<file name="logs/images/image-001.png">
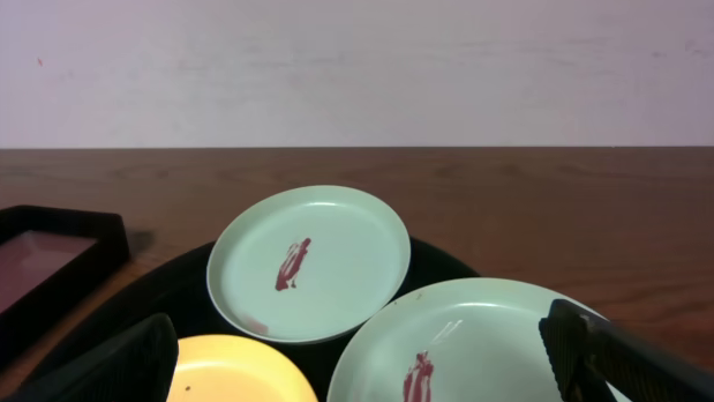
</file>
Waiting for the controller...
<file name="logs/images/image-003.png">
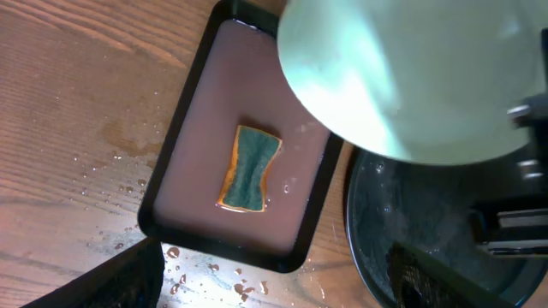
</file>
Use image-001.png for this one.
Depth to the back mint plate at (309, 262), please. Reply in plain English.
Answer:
Its depth is about 35.0 cm.
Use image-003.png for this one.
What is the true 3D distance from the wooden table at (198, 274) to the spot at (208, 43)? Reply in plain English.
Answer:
About 27.0 cm apart.
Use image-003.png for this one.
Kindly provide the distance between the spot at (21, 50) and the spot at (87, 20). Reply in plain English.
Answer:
I'd say 7.2 cm.
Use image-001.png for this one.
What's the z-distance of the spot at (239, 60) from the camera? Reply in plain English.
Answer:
About 58.2 cm from the camera.
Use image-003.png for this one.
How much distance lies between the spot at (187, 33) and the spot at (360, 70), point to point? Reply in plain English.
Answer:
Close to 20.7 cm.
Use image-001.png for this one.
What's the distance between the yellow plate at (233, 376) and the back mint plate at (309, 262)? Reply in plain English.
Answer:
It's about 11.8 cm.
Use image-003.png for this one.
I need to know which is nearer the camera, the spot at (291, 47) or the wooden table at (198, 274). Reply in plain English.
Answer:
The spot at (291, 47) is closest.
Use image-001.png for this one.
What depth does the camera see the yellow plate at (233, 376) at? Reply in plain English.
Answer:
Estimated at 26.2 cm.
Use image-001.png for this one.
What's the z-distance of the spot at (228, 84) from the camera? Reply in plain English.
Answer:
Depth: 60.5 cm.
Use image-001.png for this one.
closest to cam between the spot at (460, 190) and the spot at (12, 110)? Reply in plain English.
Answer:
The spot at (460, 190) sits closer.
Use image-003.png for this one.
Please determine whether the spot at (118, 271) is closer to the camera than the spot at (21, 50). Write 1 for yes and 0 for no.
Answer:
1
